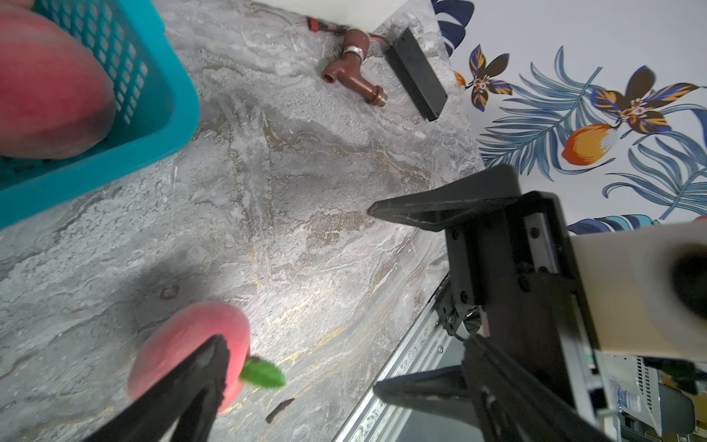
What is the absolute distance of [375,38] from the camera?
1.315 feet

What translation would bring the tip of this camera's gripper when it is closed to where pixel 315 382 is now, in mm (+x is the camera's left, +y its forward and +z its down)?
(39, 200, 143)

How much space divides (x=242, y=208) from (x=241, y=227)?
1.9 centimetres

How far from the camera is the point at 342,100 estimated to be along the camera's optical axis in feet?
1.167

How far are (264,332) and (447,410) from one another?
0.203 metres

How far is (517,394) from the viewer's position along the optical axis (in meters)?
0.070

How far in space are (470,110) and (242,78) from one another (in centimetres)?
56.9

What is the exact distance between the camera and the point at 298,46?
0.320 meters

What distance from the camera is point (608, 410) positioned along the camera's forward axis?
0.402 feet

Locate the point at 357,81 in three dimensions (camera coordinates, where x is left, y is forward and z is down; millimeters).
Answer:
(-14, 352, -170)

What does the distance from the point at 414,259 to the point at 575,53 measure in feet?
1.569

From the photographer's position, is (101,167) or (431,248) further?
(431,248)

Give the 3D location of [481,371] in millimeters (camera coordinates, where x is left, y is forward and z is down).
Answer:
(-47, 86, 53)

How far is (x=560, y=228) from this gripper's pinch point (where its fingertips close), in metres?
0.136

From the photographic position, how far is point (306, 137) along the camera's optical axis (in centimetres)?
31.7

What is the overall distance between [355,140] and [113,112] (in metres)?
0.260

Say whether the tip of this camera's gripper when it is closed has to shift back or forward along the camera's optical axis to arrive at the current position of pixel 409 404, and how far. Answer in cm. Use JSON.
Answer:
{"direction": "forward", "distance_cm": 2.9}

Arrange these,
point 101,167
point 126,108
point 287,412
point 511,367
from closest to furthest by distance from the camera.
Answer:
1. point 511,367
2. point 101,167
3. point 126,108
4. point 287,412

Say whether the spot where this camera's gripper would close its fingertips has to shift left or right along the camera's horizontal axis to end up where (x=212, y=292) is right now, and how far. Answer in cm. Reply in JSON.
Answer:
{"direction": "left", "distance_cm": 13.1}

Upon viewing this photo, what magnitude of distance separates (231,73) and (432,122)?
0.367 m

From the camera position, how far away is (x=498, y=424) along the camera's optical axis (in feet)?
0.259

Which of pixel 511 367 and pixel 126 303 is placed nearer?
pixel 511 367

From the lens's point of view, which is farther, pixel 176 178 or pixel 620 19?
pixel 620 19

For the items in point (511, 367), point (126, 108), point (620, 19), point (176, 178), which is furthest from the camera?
point (620, 19)

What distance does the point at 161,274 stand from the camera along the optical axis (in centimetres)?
21.8

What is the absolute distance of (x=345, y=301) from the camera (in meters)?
0.330

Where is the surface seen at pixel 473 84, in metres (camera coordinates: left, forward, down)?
(-0.308, 0.604, -0.286)
